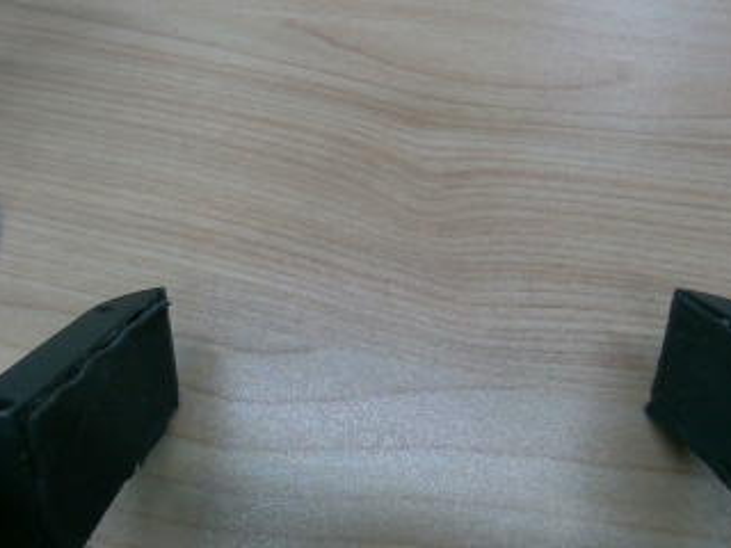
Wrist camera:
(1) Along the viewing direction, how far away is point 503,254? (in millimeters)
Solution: 111
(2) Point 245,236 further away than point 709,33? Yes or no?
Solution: No.
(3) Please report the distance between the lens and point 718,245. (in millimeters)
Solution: 112
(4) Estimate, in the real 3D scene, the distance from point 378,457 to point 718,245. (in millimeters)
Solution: 90
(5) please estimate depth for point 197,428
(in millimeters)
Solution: 95
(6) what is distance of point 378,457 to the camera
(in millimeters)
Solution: 92
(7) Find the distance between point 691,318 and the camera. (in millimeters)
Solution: 77
